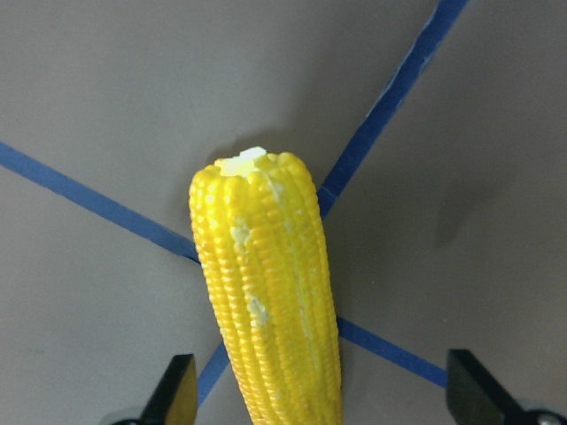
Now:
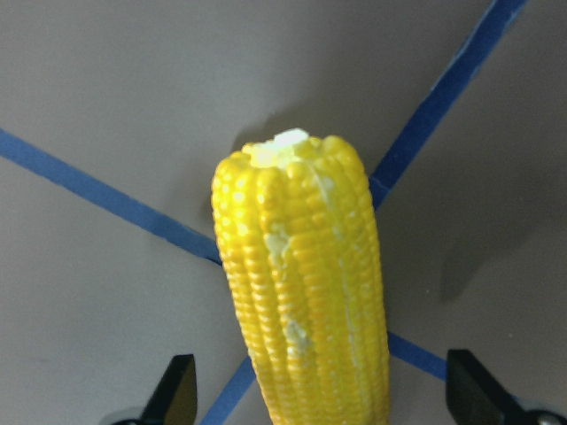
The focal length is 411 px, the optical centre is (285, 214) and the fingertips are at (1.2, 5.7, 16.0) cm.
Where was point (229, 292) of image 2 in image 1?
[204, 280]
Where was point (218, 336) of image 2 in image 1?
[196, 325]
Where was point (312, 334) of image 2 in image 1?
[270, 308]
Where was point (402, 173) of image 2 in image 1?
[347, 183]
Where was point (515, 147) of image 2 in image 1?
[436, 162]
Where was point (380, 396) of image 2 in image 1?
[330, 365]
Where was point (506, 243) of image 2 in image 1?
[436, 240]
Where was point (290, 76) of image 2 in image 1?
[252, 106]
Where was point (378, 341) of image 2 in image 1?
[327, 318]
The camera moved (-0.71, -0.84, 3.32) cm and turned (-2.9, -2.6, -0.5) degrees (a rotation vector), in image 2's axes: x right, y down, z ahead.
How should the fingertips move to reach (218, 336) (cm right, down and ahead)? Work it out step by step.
In image 1: (196, 325)
Lens distortion: small
Without the rotation = (196, 325) rotated by (2.9, 2.6, 0.5) degrees = (215, 301)
Disparity in y = 301 - 336 = -35 px
Pixels from centre = 301 - 214 = 87 px
Depth = (focal length · move down - pixels from centre · move ahead) / disparity = (411 · (-0.84) - 87 · 3.32) / (-35) = (-345.24 - 288.84) / (-35) = -634.08 / (-35) = 18.1 cm
Right of the camera = (x - centre x) · depth / focal length = (218 - 285) · 18.1 / 411 = -3.0 cm
Down from the camera = (y - centre y) · depth / focal length = (336 - 214) · 18.1 / 411 = 5.4 cm
From the fingertips = (right, down, depth) - fingertips = (-3.0, 5.4, 18.1) - (1.2, 5.7, 16.0) = (-4.2, -0.3, 2.1) cm
If I closed now, would that point be between the fingertips? no
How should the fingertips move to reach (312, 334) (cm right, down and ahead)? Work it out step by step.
In image 1: (270, 308)
Lens distortion: small
Without the rotation = (270, 308) rotated by (2.9, 2.6, 0.5) degrees = (288, 286)
Disparity in y = 286 - 334 = -48 px
Pixels from centre = 286 - 214 = 72 px
Depth = (focal length · move down - pixels from centre · move ahead) / disparity = (411 · (-0.84) - 72 · 3.32) / (-48) = (-345.24 - 239.04) / (-48) = -584.28 / (-48) = 12.2 cm
Right of the camera = (x - centre x) · depth / focal length = (312 - 285) · 12.2 / 411 = 0.8 cm
Down from the camera = (y - centre y) · depth / focal length = (334 - 214) · 12.2 / 411 = 3.6 cm
From the fingertips = (right, down, depth) - fingertips = (0.8, 3.6, 12.2) - (1.2, 5.7, 16.0) = (-0.4, -2.1, -3.8) cm
If I closed now, would that point be between the fingertips? no
